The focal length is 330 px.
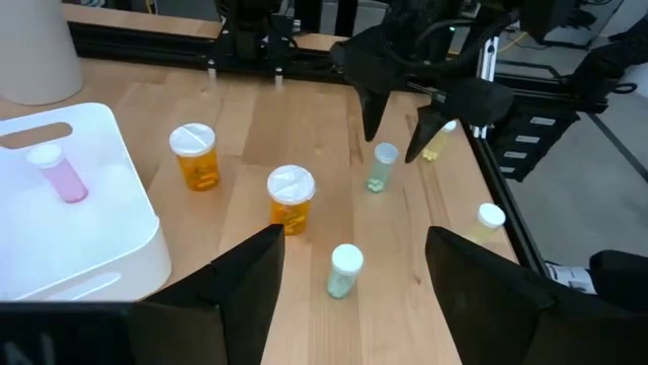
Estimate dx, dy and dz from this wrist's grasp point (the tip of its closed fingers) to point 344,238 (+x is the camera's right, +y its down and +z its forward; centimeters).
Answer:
(0.9, 3.9, 25.2)

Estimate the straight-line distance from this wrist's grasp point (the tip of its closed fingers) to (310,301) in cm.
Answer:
22.2

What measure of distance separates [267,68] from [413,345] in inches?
17.21

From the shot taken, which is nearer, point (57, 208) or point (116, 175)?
point (57, 208)

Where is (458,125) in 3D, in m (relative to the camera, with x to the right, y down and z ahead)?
(0.214, -0.099, 0.532)

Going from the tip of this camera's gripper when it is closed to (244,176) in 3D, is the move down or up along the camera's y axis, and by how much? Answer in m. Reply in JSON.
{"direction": "up", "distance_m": 0.030}

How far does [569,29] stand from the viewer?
9.606 feet

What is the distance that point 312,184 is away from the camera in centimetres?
31.9

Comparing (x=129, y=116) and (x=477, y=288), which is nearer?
(x=477, y=288)

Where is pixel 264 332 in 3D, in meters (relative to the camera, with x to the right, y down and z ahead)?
(-0.017, 0.039, 0.087)

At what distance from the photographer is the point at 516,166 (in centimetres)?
68.9

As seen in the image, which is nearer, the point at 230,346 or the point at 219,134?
the point at 230,346

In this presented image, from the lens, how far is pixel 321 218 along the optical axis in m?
0.376

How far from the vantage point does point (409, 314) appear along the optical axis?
31.4 cm

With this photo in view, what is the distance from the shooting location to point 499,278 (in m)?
0.069

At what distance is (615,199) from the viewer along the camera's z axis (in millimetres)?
1738

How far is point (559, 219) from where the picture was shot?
159.2cm

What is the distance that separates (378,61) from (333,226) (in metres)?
0.184

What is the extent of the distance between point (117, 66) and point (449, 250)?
60.2 cm

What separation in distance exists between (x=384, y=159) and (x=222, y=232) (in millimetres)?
193

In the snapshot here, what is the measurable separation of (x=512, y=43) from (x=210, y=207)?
3243 millimetres

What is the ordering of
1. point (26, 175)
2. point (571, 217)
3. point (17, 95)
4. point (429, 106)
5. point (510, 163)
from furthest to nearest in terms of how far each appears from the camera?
point (571, 217), point (510, 163), point (17, 95), point (26, 175), point (429, 106)

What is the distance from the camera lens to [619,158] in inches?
78.20

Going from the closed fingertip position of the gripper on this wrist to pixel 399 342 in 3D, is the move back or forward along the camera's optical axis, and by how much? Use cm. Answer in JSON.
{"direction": "forward", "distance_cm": 18.6}

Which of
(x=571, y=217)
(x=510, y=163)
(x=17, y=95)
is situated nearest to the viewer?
(x=17, y=95)

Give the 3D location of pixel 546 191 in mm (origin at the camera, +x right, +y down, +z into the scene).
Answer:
(1155, 28, 1712)

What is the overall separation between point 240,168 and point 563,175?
1.997 meters
